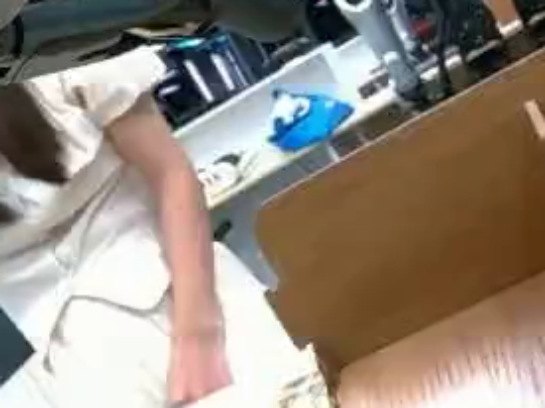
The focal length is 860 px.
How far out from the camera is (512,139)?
0.251 meters

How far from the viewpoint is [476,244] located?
0.260 meters

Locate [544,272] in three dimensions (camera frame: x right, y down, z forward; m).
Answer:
(0.085, 0.021, 0.257)

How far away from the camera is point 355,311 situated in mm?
274

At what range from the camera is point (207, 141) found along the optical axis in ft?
9.223

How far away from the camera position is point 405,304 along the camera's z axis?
0.269 meters

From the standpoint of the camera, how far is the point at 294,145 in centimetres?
260.0

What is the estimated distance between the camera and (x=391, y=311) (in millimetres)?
271

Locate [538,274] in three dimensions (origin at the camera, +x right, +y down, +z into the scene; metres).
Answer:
(0.083, 0.022, 0.257)

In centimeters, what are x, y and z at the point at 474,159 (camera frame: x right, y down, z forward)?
(6.1, -1.4, 25.5)

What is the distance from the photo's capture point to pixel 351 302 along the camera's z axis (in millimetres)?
273

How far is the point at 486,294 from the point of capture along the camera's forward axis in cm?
26.3
